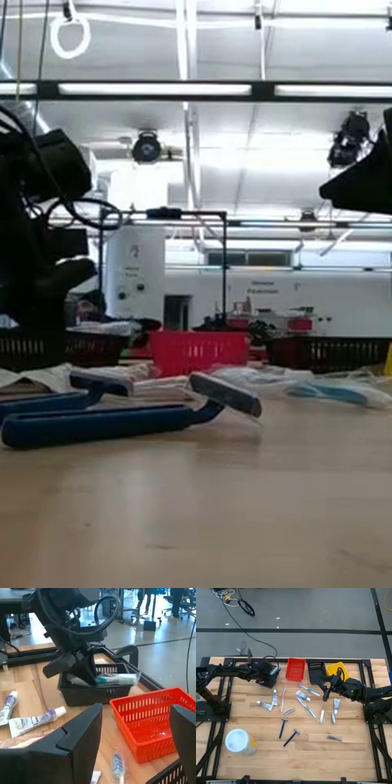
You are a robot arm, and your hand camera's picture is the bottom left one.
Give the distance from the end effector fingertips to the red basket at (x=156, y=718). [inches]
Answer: It's 11.2in.
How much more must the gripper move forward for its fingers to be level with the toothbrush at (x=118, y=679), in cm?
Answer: 27.5cm forward.
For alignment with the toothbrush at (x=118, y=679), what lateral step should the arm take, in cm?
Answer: Roughly 1.9cm to the left for the toothbrush at (x=118, y=679).
